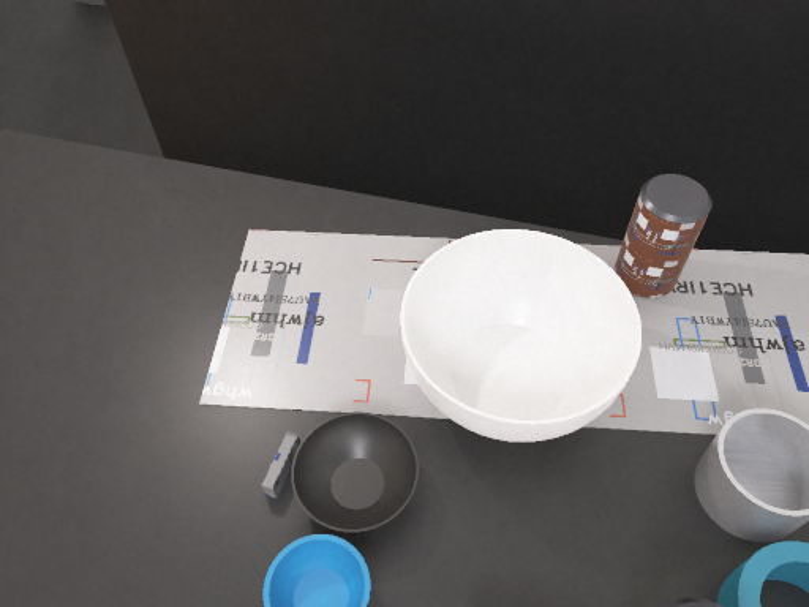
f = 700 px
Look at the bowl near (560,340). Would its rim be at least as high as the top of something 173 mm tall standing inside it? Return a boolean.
false

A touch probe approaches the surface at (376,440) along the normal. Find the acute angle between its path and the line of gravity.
42°

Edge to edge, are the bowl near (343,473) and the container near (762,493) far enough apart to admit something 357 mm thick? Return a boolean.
false

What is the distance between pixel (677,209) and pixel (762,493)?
264 mm

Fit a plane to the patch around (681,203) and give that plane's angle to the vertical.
90°

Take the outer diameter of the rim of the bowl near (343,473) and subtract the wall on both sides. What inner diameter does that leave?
105 mm

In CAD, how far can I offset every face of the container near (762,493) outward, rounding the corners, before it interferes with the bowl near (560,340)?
84 mm

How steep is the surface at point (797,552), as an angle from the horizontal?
1°

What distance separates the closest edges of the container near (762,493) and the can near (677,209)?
167 mm

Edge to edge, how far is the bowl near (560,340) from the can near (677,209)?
65 mm

